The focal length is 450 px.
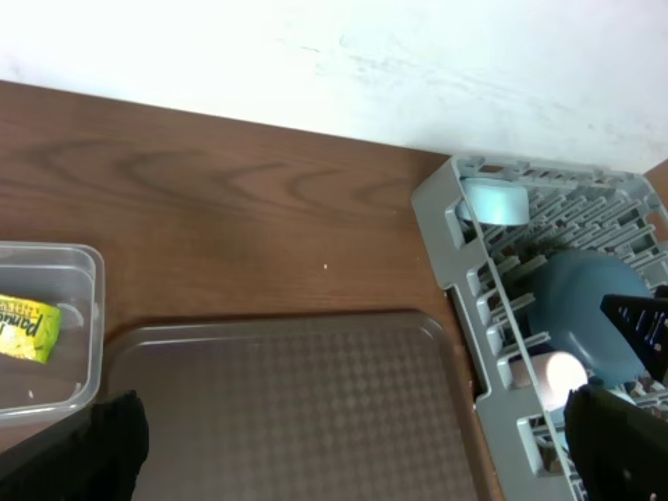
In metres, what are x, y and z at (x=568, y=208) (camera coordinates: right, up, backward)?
(0.413, 0.075, -0.776)

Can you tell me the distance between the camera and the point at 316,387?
50.4 cm

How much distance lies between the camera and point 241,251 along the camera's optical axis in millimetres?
547

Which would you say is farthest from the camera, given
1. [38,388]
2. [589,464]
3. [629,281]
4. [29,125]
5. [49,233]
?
[629,281]

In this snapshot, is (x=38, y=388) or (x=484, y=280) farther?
(x=484, y=280)

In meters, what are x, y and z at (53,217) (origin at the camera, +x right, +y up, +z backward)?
(-0.292, 0.034, -0.480)

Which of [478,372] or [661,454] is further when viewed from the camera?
[478,372]

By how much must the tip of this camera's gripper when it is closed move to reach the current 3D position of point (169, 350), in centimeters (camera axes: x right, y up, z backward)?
(-16.9, -6.7, -36.8)

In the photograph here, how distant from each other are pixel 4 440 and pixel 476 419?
491mm

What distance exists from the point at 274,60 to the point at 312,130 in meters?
0.140

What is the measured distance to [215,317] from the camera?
0.497 m

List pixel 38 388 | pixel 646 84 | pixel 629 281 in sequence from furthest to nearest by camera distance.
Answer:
pixel 646 84 > pixel 629 281 > pixel 38 388

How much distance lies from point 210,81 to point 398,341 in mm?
404

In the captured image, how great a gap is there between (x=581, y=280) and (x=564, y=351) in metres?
0.097

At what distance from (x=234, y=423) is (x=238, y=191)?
281 millimetres

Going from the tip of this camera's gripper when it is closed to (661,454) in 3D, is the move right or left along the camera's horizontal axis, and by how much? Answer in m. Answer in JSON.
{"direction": "right", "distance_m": 0.046}

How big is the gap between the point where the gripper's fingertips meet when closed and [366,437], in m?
0.442

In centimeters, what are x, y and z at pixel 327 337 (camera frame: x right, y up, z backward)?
(-0.7, -10.3, -53.7)

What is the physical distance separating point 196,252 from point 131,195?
9.9 cm

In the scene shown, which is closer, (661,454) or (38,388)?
(661,454)

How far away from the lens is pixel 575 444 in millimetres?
91

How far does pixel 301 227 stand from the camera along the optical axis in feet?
1.954

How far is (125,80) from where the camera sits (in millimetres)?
553

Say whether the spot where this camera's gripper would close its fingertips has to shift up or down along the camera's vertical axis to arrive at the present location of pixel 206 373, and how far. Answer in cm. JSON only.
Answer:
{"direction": "down", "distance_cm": 9.2}

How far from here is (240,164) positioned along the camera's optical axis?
1.978 feet

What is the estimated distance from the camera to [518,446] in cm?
51.2

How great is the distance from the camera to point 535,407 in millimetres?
494
